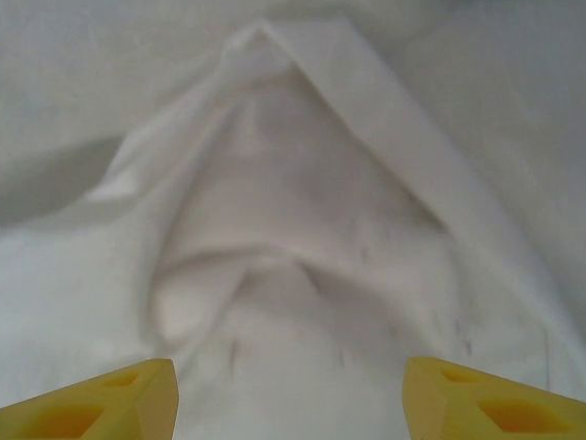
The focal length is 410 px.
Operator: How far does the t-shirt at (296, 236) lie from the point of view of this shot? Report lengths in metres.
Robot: 0.169m
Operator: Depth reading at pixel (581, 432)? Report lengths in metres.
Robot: 0.060m
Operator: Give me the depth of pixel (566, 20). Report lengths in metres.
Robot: 0.163m
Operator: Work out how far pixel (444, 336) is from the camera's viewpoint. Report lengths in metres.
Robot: 0.167m
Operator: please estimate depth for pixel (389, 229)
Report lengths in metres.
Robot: 0.169m
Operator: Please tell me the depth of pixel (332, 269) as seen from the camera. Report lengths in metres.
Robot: 0.168m
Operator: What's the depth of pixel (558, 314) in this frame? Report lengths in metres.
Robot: 0.162m
